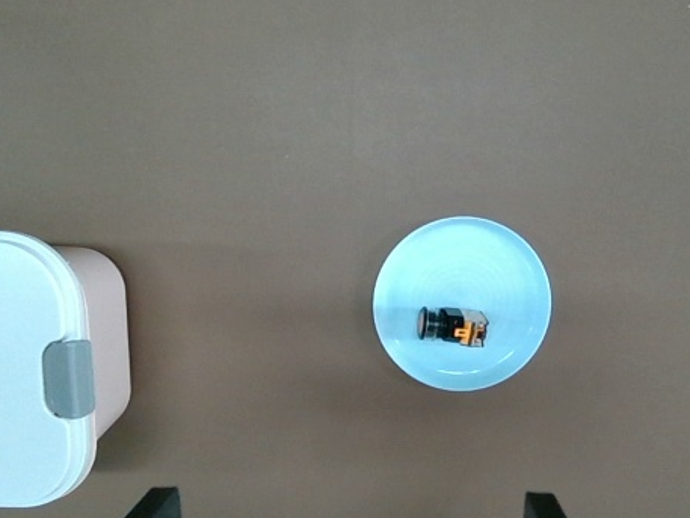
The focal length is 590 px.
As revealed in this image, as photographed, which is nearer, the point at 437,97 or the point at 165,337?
the point at 437,97

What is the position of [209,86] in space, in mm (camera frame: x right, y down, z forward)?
(-136, -174, 617)

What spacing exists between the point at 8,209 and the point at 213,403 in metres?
0.298

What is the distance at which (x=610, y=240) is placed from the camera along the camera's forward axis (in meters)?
0.595

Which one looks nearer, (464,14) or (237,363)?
(464,14)

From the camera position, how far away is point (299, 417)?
0.647 meters

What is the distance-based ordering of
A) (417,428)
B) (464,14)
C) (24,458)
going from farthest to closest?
(417,428) > (464,14) > (24,458)

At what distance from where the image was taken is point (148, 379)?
65.7 cm

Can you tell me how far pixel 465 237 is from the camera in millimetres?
603

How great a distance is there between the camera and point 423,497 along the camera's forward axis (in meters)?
0.644

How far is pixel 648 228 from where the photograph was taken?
1.935 ft

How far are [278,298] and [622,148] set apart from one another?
1.285 feet

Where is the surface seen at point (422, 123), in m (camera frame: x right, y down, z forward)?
(0.079, -0.138, 0.600)

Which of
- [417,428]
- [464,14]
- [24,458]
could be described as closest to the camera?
[24,458]

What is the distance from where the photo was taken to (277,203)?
623 millimetres

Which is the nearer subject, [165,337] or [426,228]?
[426,228]

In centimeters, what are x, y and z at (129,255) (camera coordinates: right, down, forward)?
(-22.8, -0.2, 64.3)

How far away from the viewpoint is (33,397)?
19.61 inches

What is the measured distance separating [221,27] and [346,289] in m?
0.292

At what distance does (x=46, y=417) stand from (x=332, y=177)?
13.42 inches

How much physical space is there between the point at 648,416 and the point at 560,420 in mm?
98

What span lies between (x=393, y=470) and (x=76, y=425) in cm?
32.8

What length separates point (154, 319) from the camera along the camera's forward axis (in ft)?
2.128
